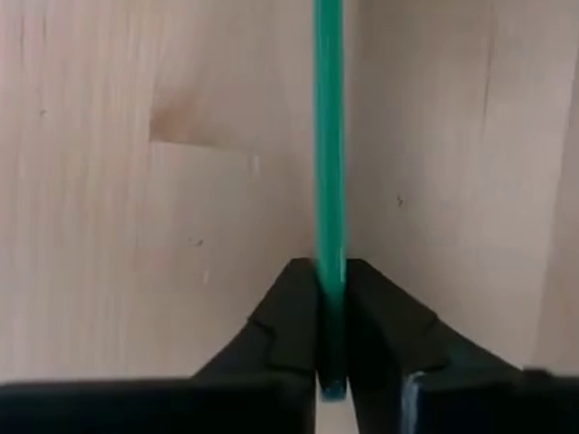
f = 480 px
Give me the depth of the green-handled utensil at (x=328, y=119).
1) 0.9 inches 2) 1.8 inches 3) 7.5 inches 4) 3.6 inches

4) 3.6 inches

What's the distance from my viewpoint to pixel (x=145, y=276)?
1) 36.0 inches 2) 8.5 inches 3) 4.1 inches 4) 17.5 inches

3) 4.1 inches

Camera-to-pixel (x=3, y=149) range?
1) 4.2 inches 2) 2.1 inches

1) 4.2 inches

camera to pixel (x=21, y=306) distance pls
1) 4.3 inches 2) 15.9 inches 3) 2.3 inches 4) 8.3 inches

1) 4.3 inches

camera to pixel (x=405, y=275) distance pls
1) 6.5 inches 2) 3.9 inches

2) 3.9 inches

